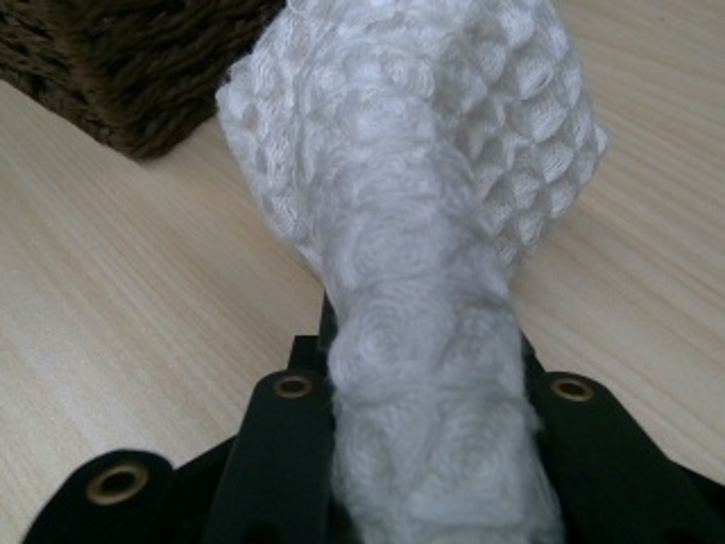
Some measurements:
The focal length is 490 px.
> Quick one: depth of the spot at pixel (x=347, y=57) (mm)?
Roughly 85 mm from the viewpoint.
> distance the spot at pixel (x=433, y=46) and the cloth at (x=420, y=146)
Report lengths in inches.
Roughly 0.7 in in a straight line.
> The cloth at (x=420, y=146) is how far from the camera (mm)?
Roughly 77 mm.
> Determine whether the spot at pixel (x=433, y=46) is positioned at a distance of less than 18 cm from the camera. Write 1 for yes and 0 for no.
1
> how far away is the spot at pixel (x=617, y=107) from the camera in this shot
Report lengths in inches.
Maybe 7.8 in.
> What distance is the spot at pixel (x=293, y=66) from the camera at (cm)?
About 9.9 cm.
